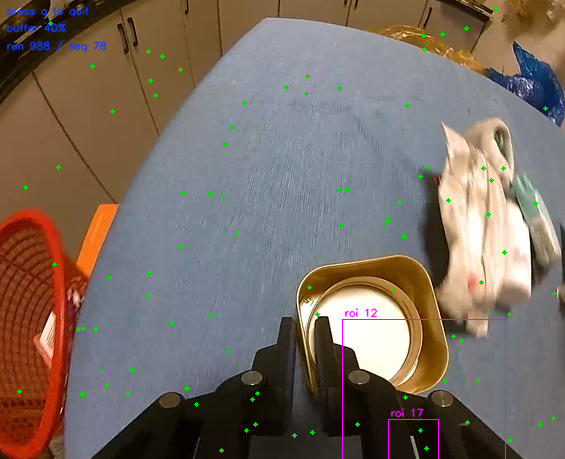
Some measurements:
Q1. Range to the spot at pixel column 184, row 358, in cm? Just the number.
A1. 11.5

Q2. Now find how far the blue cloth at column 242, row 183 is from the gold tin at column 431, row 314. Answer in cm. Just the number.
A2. 13.2

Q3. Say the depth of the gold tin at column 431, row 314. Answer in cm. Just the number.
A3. 10.9

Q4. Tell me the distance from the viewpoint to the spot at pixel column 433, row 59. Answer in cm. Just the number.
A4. 31.3

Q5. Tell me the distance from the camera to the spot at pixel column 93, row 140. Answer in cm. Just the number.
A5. 69.7

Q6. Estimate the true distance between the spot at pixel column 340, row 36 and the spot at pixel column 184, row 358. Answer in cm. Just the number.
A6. 41.6

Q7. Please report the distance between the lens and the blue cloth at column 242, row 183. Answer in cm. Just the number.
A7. 16.7

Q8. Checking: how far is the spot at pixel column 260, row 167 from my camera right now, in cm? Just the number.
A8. 17.5

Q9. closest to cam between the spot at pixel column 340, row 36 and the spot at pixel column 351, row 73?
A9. spot at pixel column 351, row 73

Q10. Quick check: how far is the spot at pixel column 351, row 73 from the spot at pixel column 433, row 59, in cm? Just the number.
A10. 20.2

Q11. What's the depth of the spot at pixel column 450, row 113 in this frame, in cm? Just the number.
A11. 23.3

